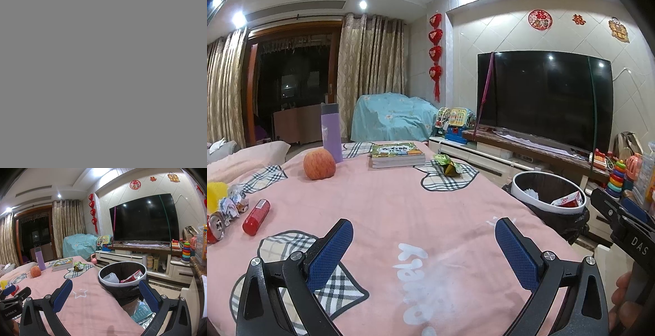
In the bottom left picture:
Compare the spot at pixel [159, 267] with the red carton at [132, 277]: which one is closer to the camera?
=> The red carton at [132, 277]
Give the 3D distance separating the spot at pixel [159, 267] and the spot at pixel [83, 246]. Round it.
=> 63 inches
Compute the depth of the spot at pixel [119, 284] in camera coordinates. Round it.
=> 9 inches
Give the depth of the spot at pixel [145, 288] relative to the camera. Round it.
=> 3 inches
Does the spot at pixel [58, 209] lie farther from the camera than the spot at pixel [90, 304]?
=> Yes
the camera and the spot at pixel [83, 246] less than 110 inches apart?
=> Yes
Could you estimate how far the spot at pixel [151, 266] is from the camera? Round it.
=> 39 inches
